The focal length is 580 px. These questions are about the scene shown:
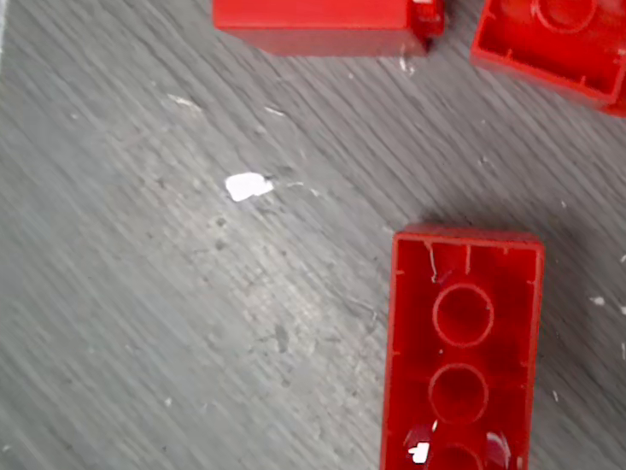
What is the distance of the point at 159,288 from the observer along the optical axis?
6.52 inches

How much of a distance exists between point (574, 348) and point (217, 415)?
0.092 metres

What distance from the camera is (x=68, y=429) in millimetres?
178

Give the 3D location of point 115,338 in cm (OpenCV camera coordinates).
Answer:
(-4.6, 2.4, 17.1)

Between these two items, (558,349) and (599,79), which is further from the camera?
(558,349)

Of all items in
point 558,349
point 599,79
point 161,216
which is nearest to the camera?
point 599,79

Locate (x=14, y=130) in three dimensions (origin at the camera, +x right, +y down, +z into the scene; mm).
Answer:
(-71, -26, 172)

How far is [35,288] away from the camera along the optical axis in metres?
0.176

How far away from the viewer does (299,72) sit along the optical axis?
0.147 metres

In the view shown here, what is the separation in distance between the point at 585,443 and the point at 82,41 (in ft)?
0.517

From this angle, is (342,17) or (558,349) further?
(558,349)

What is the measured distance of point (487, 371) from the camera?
121 mm

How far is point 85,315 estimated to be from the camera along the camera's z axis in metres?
0.173

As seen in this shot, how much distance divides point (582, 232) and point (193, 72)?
103mm

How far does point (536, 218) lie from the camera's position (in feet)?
0.436

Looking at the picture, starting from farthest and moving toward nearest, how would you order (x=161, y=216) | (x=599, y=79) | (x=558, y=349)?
(x=161, y=216) > (x=558, y=349) > (x=599, y=79)

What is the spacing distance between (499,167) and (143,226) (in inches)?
3.58

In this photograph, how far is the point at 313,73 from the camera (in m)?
0.146

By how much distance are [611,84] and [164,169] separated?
0.363 ft

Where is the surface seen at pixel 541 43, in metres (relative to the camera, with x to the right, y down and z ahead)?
(0.048, -0.038, 0.112)

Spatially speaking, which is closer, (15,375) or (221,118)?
(221,118)

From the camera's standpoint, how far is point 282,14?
11.4 cm

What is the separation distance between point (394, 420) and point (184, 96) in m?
0.090
